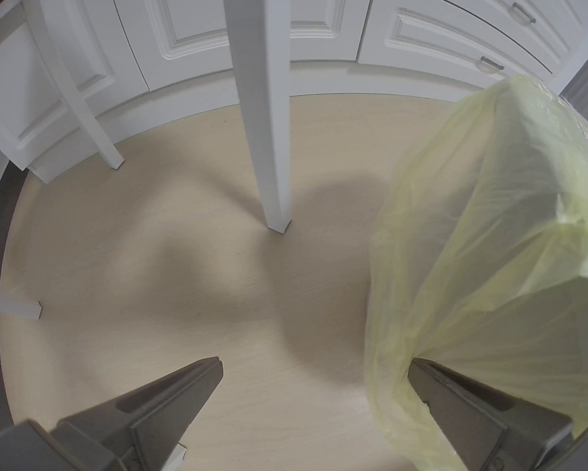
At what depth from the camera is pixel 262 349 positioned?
22.0 centimetres

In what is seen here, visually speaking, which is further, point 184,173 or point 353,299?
point 184,173

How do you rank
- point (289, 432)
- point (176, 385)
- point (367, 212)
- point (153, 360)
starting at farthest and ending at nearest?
1. point (367, 212)
2. point (153, 360)
3. point (289, 432)
4. point (176, 385)

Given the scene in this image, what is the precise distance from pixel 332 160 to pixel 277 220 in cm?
16.3

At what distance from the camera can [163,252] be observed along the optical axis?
27.4 cm

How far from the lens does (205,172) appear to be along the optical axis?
1.093 ft

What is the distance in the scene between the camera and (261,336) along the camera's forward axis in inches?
8.94

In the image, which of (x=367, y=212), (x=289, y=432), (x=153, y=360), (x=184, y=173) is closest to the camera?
(x=289, y=432)

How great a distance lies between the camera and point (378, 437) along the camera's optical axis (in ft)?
0.550

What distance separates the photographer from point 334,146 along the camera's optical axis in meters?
0.360

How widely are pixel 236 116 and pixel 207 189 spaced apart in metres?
0.189

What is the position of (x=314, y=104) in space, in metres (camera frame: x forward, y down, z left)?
(0.416, -0.285, -0.038)

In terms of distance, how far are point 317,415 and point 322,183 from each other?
1.043 ft

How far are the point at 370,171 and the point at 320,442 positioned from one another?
0.400 m

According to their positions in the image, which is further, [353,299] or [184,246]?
[184,246]

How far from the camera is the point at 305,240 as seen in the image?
11.00 inches

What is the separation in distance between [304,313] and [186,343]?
15.3 cm

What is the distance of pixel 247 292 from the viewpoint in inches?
9.83

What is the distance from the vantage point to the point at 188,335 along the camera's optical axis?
22.6 cm

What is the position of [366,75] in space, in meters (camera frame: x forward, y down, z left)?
(0.396, -0.368, -0.152)

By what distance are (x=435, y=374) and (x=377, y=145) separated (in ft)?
1.291

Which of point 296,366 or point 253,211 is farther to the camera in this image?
point 253,211

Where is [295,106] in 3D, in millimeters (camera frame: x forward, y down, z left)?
(410, -274, 1)
